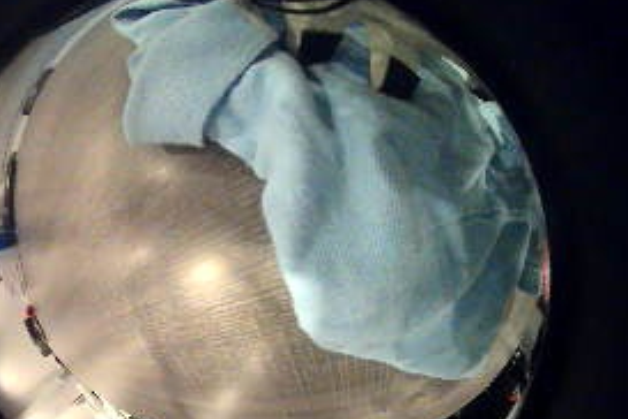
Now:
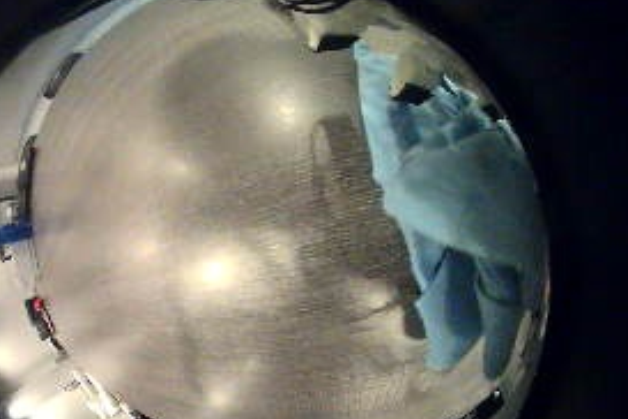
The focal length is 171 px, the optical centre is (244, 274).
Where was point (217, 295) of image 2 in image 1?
[95, 204]
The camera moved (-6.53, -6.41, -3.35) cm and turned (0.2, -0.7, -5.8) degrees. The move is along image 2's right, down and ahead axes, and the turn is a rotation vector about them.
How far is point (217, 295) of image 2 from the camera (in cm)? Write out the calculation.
Match in image 1: (95, 204)
Lens distortion: too large to triangulate
Depth by eye ~ 11.2 cm
